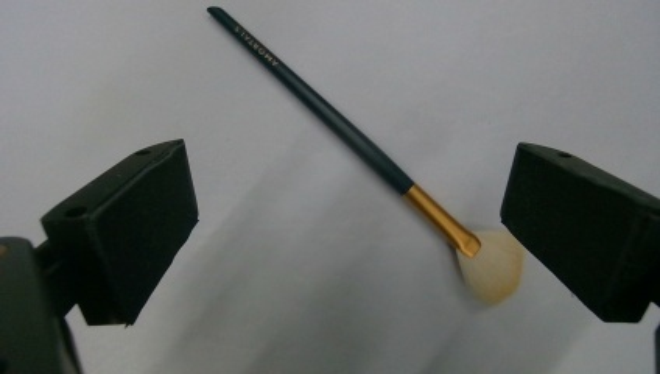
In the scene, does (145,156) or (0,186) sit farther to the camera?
(0,186)

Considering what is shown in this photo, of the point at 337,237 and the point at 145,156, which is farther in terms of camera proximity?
the point at 337,237

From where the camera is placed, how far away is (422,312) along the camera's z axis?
0.14 metres

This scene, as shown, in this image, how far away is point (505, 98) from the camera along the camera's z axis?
141 millimetres

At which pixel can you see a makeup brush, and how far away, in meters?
[343, 128], 0.137 meters

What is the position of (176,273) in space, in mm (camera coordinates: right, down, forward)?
(-61, 34, 134)

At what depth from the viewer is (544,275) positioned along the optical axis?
137mm

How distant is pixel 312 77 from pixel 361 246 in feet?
0.24

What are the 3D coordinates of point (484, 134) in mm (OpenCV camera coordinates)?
(64, -22, 140)

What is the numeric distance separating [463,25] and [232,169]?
114 mm

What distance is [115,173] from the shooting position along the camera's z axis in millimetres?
71

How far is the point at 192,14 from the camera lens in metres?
0.14

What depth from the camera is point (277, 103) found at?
13.9 centimetres

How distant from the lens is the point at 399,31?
5.58 inches

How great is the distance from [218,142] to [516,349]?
146mm

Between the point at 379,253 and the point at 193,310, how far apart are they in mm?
77

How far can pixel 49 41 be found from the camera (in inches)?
5.46

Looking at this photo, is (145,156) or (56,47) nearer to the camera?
(145,156)
